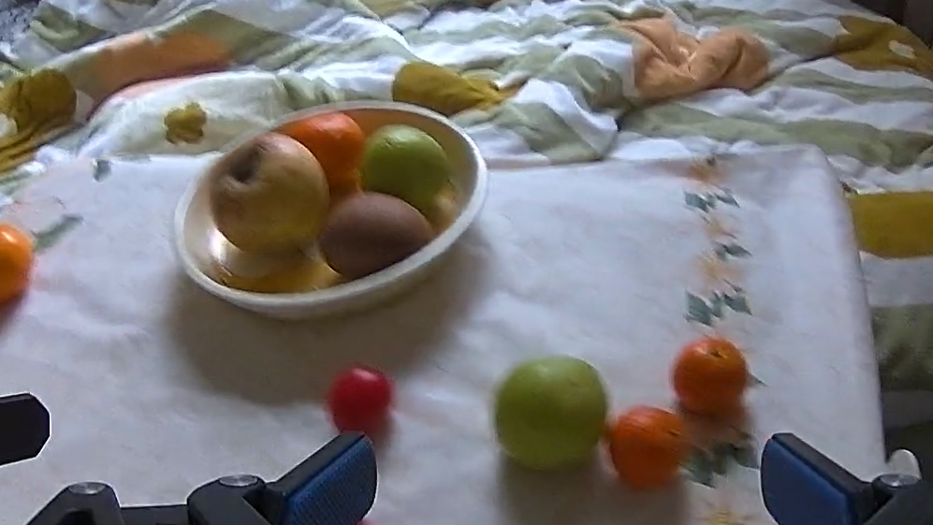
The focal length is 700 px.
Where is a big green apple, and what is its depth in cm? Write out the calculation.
Pixel: (551, 410)
Edges: (492, 413), (607, 413)
Span in pixels = 607 - 492 = 115 px
Real span ≈ 4.7 cm
Depth = focal length * real span / span in pixels = 700 * 4.7 / 115 = 28.6 cm
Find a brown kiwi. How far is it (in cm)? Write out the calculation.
Pixel: (376, 233)
Edges: (333, 268), (406, 204)
Span in pixels = sqrt((406 - 333)^2 + (268 - 204)^2) = 97 px
Real span ≈ 5.2 cm
Depth = focal length * real span / span in pixels = 700 * 5.2 / 97 = 37.5 cm
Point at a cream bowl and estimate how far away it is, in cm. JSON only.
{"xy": [461, 212], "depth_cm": 40.4}
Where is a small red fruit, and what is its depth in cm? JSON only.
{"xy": [358, 400], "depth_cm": 30.0}
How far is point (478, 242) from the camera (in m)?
0.408
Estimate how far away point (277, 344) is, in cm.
34.8
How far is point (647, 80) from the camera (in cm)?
87.5
